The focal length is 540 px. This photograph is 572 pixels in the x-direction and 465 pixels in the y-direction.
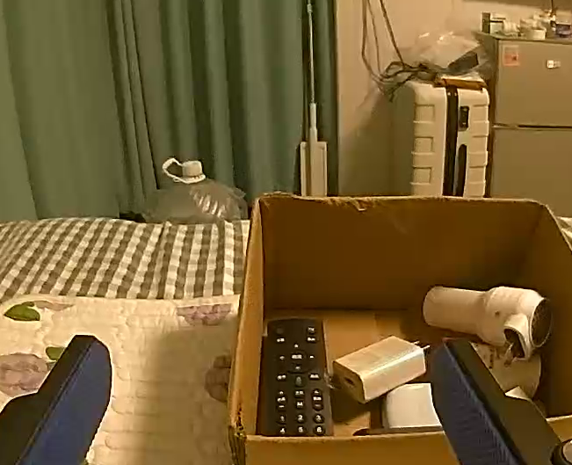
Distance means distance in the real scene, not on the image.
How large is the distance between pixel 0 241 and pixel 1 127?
0.94 metres

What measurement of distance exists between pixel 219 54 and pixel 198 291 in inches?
72.28

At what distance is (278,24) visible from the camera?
2.08m

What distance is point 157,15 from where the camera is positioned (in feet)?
6.79

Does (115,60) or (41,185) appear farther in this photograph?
(115,60)

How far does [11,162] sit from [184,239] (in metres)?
1.09

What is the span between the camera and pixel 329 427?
33.2cm

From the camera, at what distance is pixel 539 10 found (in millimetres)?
1865

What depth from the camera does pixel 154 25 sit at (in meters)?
2.08

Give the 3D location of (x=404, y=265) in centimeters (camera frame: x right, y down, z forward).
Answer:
(9.1, 2.5, 40.8)

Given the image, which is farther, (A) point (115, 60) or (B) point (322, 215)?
(A) point (115, 60)

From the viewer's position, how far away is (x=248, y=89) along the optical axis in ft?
7.04

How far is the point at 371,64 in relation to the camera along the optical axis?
6.735 ft

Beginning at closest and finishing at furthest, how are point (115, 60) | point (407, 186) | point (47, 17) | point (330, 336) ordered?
1. point (330, 336)
2. point (47, 17)
3. point (407, 186)
4. point (115, 60)

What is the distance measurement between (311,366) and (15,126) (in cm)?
136.2

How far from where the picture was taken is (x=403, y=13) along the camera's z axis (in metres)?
1.96

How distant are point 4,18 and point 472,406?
1610mm

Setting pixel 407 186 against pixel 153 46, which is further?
pixel 153 46

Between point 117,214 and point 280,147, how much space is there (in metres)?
0.74

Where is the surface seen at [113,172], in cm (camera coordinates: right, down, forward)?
(-71.3, -24.4, 215.9)

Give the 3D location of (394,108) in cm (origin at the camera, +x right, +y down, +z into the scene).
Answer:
(40.4, -45.3, 193.7)

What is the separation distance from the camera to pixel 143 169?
2283 mm

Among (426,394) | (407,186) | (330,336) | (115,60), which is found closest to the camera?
(426,394)
